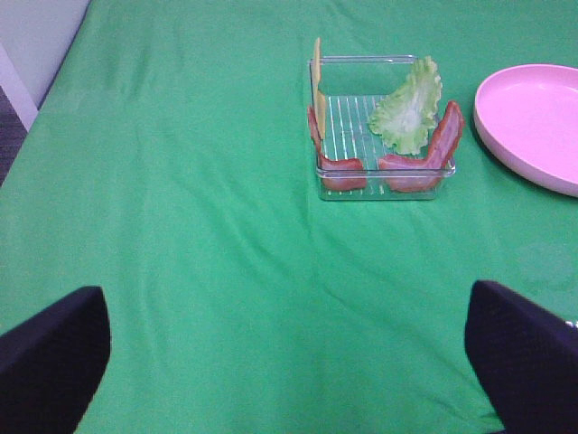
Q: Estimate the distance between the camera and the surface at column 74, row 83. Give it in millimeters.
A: 582mm
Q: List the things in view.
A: Wire basket, lettuce leaf, reddish sausage-like or bacon-like items, thin tan item, pink dish, green cloth, dark gripper fingers
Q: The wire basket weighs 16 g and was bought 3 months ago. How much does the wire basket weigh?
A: The wire basket weighs 16 g.
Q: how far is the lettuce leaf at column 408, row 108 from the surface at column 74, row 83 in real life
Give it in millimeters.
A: 423mm
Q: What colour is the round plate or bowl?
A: The round plate or bowl is pink.
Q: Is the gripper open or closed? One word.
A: Open
